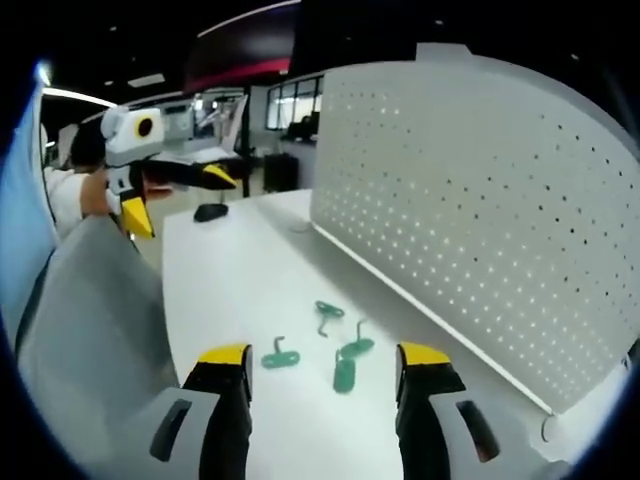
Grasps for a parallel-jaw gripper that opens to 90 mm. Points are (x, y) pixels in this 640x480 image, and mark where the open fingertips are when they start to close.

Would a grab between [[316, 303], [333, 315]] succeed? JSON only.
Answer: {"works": false, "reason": "finger_hits_object"}

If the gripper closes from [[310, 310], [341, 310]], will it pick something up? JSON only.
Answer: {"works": false, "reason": "slips"}

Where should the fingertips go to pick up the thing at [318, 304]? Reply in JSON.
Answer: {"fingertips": [[322, 320], [333, 302]]}

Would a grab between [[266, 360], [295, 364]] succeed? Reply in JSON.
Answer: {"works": false, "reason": "too_narrow"}

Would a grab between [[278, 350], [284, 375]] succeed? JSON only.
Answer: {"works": true}

